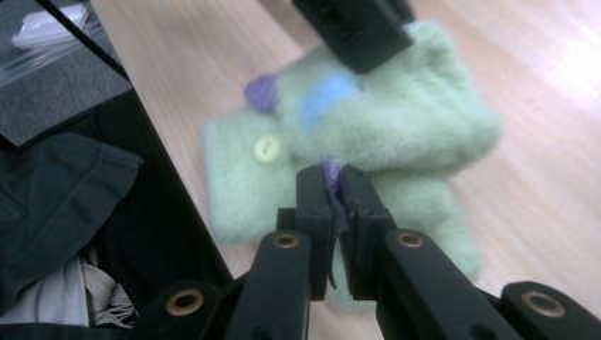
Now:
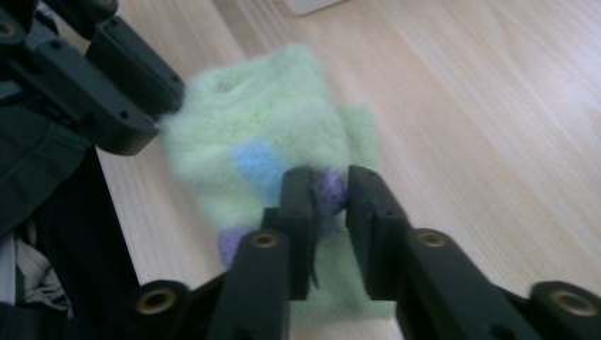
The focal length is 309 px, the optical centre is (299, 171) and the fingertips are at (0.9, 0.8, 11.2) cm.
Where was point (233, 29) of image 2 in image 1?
[284, 24]
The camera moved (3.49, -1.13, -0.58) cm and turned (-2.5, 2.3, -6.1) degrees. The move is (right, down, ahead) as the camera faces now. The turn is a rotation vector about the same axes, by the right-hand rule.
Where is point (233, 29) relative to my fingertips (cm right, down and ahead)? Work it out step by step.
Match in image 1: (284, 24)
Lens distortion: small
Corrected for the turn = (284, 24) rotated by (2.5, -2.3, 6.1) degrees = (288, 5)
Disparity in x = 288 - 233 = 55 px
Pixels from centre = 288 - 299 = -11 px
Depth = (focal length · move right - pixels from centre · move ahead) / disparity = (309 · 3.49 - (-11) · (-0.58)) / 55 = (1078.41 - 6.38) / 55 = 1072.03 / 55 = 19.5 cm
Right of the camera = (x - centre x) · depth / focal length = (233 - 299) · 19.5 / 309 = -4.2 cm
Down from the camera = (y - centre y) · depth / focal length = (29 - 171) · 19.5 / 309 = -9.0 cm
From the fingertips = (right, down, depth) - fingertips = (-4.2, -9.0, 19.5) - (0.9, 0.8, 11.2) = (-5.1, -9.8, 8.3) cm
Between the fingers? no
